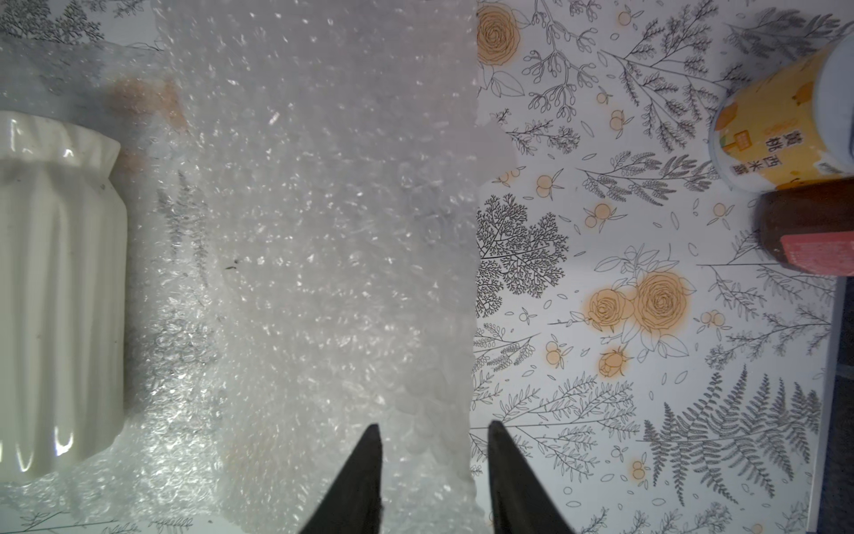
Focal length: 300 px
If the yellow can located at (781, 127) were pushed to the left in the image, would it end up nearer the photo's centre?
Yes.
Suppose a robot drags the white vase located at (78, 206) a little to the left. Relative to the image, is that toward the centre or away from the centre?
Away from the centre.
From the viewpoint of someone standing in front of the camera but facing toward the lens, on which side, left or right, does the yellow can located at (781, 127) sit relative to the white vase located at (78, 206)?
Left.
